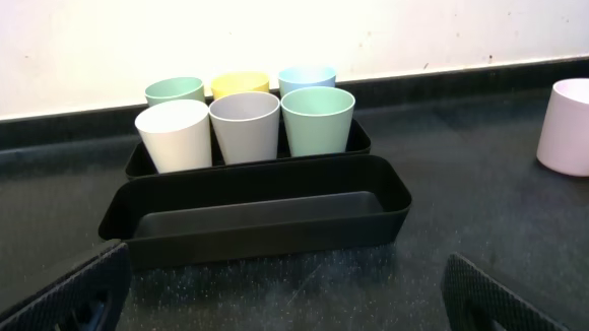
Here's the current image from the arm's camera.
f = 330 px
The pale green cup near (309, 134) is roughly 0.066m across.
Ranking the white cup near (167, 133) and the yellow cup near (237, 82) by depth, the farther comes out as the yellow cup.
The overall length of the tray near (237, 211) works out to 0.264m.
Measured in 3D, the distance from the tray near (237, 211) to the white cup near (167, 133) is 0.104m.
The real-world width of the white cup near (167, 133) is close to 0.066m.
